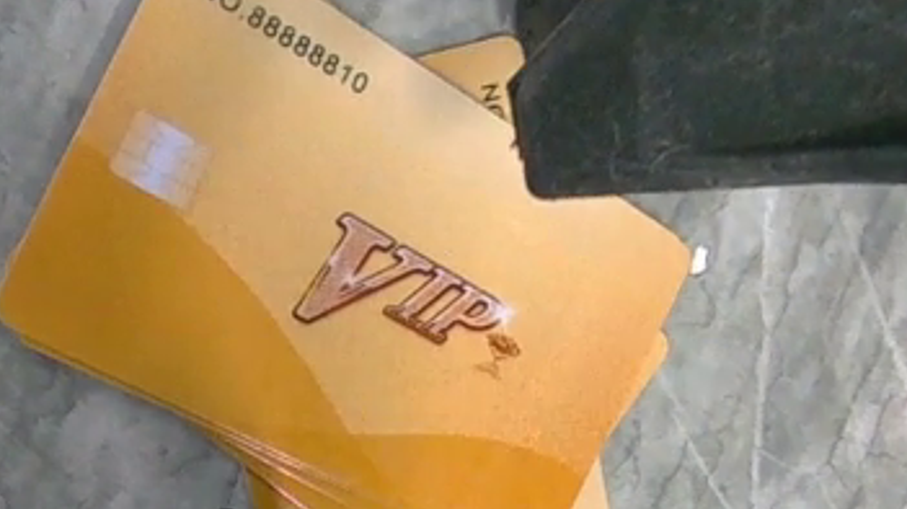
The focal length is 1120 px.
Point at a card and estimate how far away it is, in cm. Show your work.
Position in the image: (295, 259)
Edges: (86, 117), (617, 407)
Span in pixels = √((617 - 86)² + (407 - 117)²) = 605 px
Physical span ≈ 8.6 cm
Distance from the camera = focal length × physical span / span in pixels = 1120 × 8.6 / 605 = 15.9 cm
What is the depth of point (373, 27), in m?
0.147
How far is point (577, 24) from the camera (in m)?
0.104
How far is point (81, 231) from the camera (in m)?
0.137
